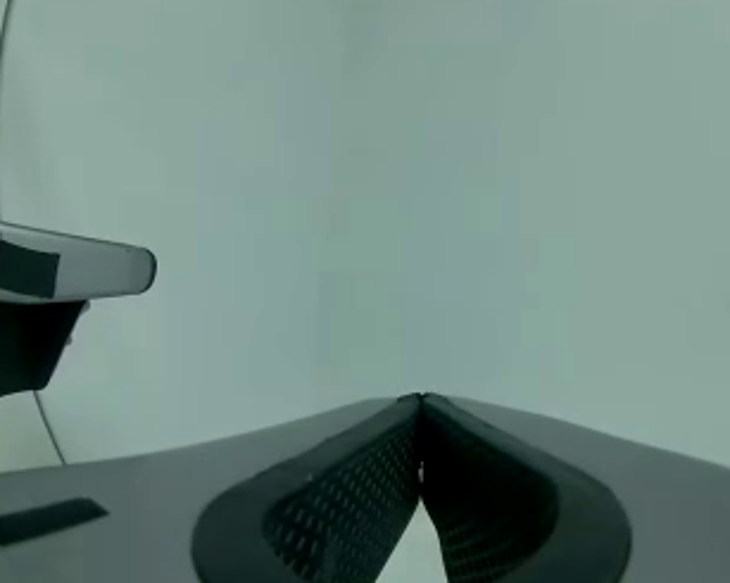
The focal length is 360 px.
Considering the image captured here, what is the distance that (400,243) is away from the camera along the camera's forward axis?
2.770 feet

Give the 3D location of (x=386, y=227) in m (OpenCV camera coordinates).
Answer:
(0.050, -0.155, 0.860)

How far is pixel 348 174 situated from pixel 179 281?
1.622 ft

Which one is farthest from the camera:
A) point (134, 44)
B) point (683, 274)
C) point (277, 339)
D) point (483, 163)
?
point (277, 339)

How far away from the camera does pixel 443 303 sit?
2.636 feet

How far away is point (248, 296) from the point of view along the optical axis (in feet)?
2.466

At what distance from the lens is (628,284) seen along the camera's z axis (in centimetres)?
58.7

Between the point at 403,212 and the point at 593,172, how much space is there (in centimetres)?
43.6

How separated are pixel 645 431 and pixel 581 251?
40.7 cm

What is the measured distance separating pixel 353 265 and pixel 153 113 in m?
0.565

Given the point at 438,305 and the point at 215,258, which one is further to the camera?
the point at 438,305

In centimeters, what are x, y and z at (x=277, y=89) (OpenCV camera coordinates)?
(-20.3, -42.5, 69.8)

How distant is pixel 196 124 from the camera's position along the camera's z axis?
0.572 meters

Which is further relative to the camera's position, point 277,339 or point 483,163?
point 277,339

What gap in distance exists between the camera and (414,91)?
2.547 ft

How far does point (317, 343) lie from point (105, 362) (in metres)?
0.529

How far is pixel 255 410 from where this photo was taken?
31.90 inches

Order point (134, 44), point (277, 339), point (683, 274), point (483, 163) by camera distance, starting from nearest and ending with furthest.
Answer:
point (134, 44), point (683, 274), point (483, 163), point (277, 339)

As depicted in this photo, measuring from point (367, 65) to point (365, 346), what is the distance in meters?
0.742

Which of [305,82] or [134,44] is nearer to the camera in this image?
[134,44]

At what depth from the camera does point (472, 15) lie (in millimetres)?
671

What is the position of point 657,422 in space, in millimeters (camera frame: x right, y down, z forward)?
(574, 294, 581)

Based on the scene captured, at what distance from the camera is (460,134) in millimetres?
731
